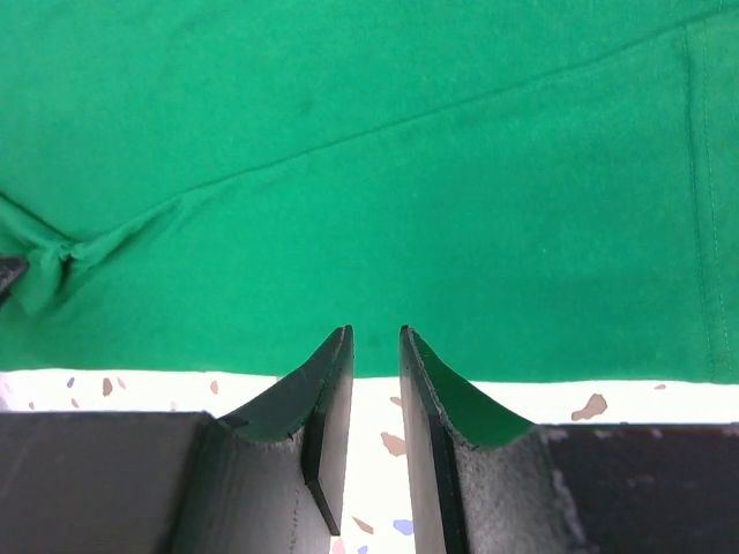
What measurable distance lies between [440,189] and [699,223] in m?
0.108

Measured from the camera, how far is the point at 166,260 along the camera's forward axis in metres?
0.296

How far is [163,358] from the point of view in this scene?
32.1 cm

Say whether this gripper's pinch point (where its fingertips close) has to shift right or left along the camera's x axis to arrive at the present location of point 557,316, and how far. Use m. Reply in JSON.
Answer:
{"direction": "right", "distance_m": 0.084}

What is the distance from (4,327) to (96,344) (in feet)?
0.377

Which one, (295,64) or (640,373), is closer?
(640,373)

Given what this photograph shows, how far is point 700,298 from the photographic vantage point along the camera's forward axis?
18.6 centimetres

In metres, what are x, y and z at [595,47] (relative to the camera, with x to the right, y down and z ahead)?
(0.087, -0.095, 0.180)

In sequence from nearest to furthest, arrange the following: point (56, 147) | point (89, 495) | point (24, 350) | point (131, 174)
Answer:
point (89, 495) < point (131, 174) < point (56, 147) < point (24, 350)

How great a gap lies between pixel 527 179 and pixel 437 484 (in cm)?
16.0

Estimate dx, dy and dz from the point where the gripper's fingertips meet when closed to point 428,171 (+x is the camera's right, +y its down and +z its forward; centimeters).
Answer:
(2.5, -7.2, 6.8)

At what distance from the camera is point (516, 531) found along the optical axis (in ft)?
0.144

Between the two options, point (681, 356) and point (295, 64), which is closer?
point (681, 356)

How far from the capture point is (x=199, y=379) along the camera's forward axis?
0.315m

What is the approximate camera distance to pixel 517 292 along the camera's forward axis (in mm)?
215

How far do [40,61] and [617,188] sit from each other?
1.175 feet

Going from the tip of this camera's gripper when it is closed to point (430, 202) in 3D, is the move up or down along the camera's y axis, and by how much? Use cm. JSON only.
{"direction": "up", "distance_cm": 5.7}

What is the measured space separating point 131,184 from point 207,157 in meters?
0.068

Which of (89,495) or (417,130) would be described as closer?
(89,495)

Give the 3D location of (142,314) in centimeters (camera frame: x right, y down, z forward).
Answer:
(-16.6, 2.1, 31.8)

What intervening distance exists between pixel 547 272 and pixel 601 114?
2.74 inches

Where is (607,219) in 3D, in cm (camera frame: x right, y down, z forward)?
(9.8, -2.7, 19.2)

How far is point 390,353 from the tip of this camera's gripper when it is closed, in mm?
102

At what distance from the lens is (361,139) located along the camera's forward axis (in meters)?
0.226

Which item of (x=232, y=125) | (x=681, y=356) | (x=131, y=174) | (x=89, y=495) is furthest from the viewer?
(x=131, y=174)

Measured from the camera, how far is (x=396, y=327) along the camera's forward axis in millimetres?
244

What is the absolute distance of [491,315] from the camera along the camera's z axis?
0.729ft
